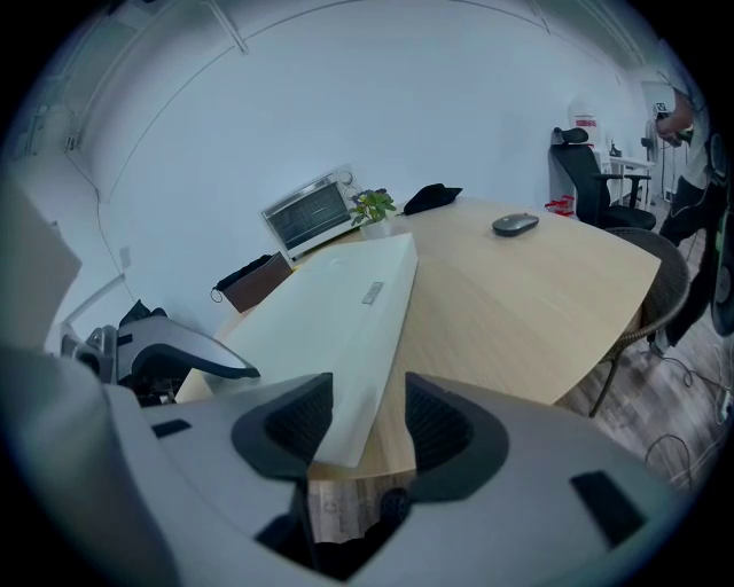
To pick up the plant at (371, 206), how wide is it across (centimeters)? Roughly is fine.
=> Roughly 10 centimeters
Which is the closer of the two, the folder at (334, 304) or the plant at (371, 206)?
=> The folder
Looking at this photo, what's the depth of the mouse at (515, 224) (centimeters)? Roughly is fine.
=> Roughly 25 centimeters
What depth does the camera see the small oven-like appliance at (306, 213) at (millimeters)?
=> Roughly 653 millimeters
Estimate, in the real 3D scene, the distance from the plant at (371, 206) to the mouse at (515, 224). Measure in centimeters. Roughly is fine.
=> Roughly 31 centimeters
